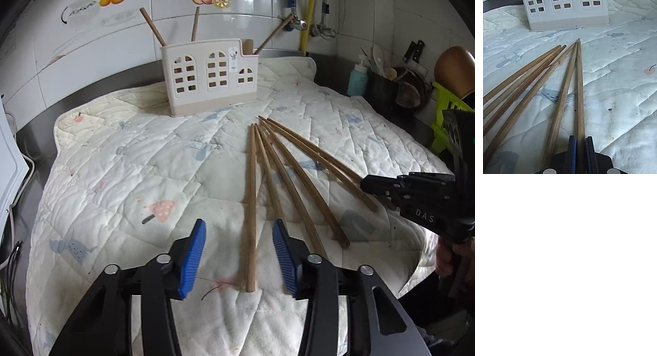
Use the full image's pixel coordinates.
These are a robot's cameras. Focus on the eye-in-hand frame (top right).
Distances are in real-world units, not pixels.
Please estimate how far the spot at column 633, row 126 lies from the spot at column 639, row 169. Answer in a sentence.
Taking depth into account, the spot at column 633, row 126 and the spot at column 639, row 169 are 3.9 cm apart.
Please compare the spot at column 496, row 86 and the spot at column 492, row 61 and say which is nearer to the camera. Answer in a sentence.
Comparing how far the spot at column 496, row 86 and the spot at column 492, row 61 are from the camera, the nearer is the spot at column 496, row 86.
i need the depth for the spot at column 639, row 169
Answer in a sentence.
The spot at column 639, row 169 is at a depth of 9.8 cm.
Would you say the spot at column 529, row 46 is behind the spot at column 633, row 126, depth-wise, from the camera's view? True or false?
True.
What's the distance to the spot at column 637, row 49 from the camera position? Answer in a sentence.
The scene depth at the spot at column 637, row 49 is 23.2 cm.
What distance separates the spot at column 540, row 88 from the spot at column 492, row 61? Reply in plain English.
Straight-line distance, the spot at column 540, row 88 to the spot at column 492, row 61: 15.8 cm.
depth of the spot at column 540, row 88
Answer in a sentence.
The spot at column 540, row 88 lies at roughly 19.2 cm from the camera.
